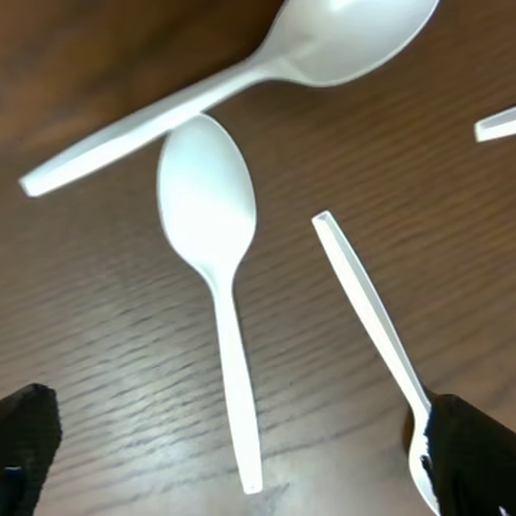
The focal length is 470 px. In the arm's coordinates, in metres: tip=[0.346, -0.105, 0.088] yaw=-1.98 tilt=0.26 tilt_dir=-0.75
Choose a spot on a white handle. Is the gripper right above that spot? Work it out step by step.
White handle: at (123, 136)
Spot straight below the gripper: (219, 294)
Error right in the image ~ -0.037 m
Error up in the image ~ 0.063 m
Image right, in the arm's axes = (cos(yaw), sin(yaw)) = (cos(-1.98), sin(-1.98)) = (-0.398, -0.917)
Image up, in the arm's axes = (-sin(yaw), cos(yaw)) = (0.917, -0.398)
Move = error right * image right + error up * image up = -0.037 * (-0.398, -0.917) + 0.063 * (0.917, -0.398) = (0.072, 0.009) m
Target = tip + move = (0.346, -0.105) + (0.072, 0.009) = (0.418, -0.096) m
Distance to move = sqrt(0.072**2 + 0.009**2) = 0.073 m
Lined up (within 0.02 m)? 0.073 >= 0.02, so no
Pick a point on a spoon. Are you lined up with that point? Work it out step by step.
Spoon: at (334, 37)
Spot straight below the gripper: (219, 294)
Error right in the image ~ 0.041 m
Error up in the image ~ 0.099 m
Image right, in the arm's axes = (cos(yaw), sin(yaw)) = (cos(-1.98), sin(-1.98)) = (-0.398, -0.917)
Image up, in the arm's axes = (-sin(yaw), cos(yaw)) = (0.917, -0.398)
Move = error right * image right + error up * image up = 0.041 * (-0.398, -0.917) + 0.099 * (0.917, -0.398) = (0.074, -0.077) m
Target = tip + move = (0.346, -0.105) + (0.074, -0.077) = (0.420, -0.182) m
Distance to move = sqrt(0.074**2 + (-0.077)**2) = 0.107 m
Lined up (within 0.02 m)? 0.107 >= 0.02, so no
